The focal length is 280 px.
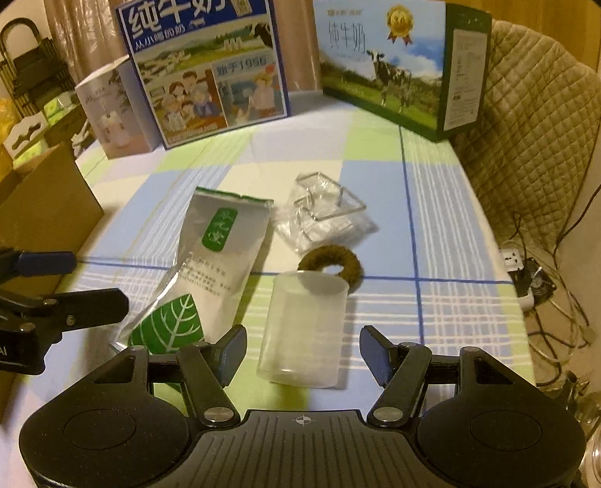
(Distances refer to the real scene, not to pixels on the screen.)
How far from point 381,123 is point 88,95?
1.705ft

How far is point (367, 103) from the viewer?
1.410 feet

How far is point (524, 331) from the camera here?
0.168 metres

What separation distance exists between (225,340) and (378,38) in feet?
1.397

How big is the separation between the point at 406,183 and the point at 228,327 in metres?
0.238

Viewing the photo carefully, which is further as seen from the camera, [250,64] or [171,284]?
[250,64]

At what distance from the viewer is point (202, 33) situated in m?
0.321

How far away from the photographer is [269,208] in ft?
0.932

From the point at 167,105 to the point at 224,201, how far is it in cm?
26.1

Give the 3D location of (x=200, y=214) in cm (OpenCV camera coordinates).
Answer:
(-9.0, -2.7, 25.0)

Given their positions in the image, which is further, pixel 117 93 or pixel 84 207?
pixel 117 93

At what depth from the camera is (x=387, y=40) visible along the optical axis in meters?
0.315

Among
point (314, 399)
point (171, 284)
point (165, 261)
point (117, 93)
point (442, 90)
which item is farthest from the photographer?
point (117, 93)

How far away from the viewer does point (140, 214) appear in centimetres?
33.6

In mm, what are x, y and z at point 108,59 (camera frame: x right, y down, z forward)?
(-1131, -1120, 1158)

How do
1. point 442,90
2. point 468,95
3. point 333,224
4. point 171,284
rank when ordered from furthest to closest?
point 468,95, point 442,90, point 333,224, point 171,284

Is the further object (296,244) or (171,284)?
(296,244)

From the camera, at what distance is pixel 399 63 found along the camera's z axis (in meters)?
0.325

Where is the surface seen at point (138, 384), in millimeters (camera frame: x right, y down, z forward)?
(-43, 36, 60)

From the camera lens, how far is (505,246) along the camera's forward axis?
1.812 feet

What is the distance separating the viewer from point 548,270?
511mm

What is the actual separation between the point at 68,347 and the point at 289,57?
607 mm

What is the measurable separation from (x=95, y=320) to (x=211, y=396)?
10.4 cm
